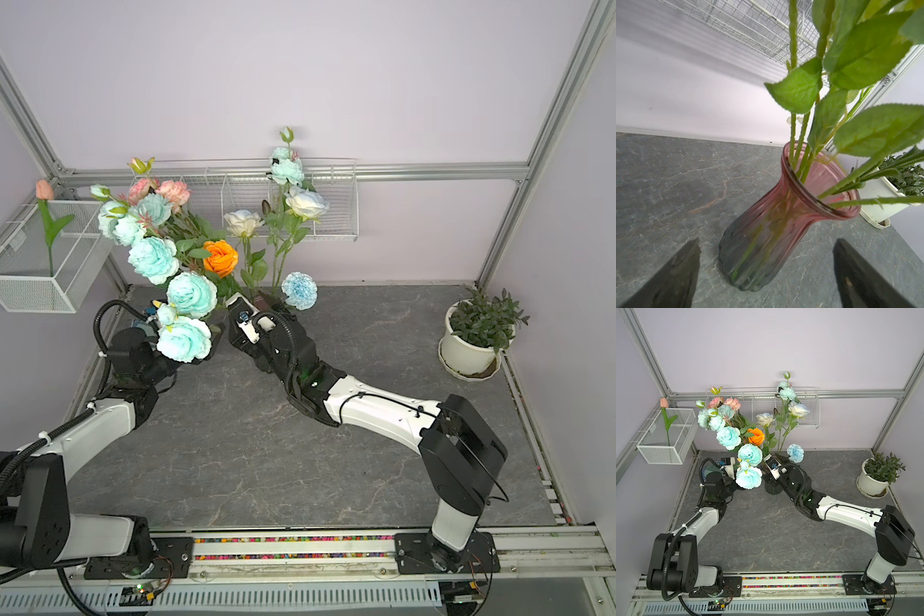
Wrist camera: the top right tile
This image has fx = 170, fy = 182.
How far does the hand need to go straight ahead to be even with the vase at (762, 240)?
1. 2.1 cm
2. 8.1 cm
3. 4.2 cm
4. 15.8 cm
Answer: 2
